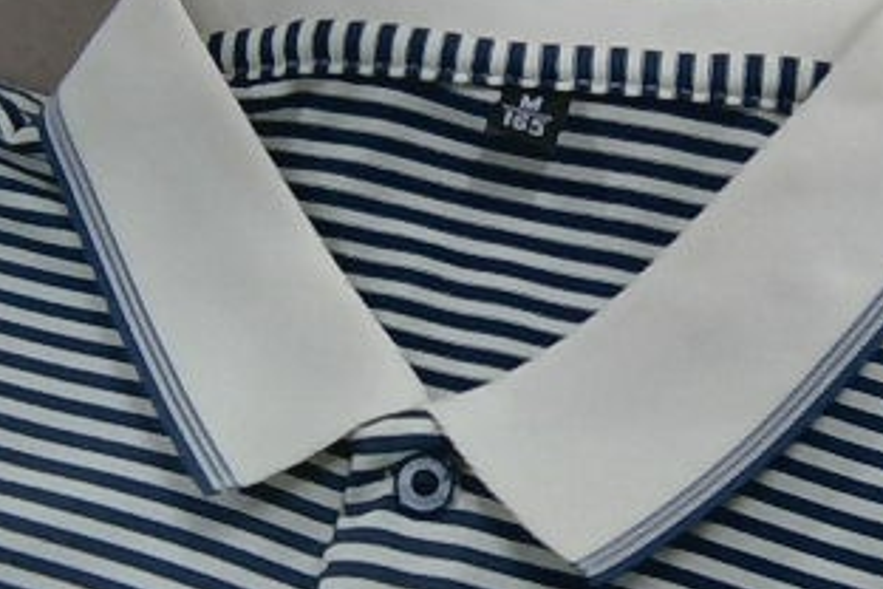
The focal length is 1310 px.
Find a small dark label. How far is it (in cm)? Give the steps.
Position in the image: (530, 114)
Edges: (492, 111), (561, 125)
Size in the image = √((561 − 492)² + (125 − 111)²) = 70 px
Actual size ≈ 1.4 cm
Distance = focal length × actual size / size in the image = 1310 × 1.4 / 70 = 26.2 cm
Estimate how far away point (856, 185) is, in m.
0.243
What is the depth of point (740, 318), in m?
0.241
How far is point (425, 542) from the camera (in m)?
0.238
